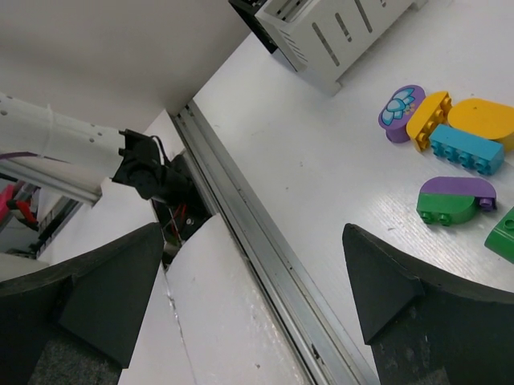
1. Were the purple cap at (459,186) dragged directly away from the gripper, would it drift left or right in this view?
right
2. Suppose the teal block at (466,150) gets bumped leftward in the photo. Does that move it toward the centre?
yes
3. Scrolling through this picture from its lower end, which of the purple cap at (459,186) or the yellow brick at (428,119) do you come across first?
the purple cap
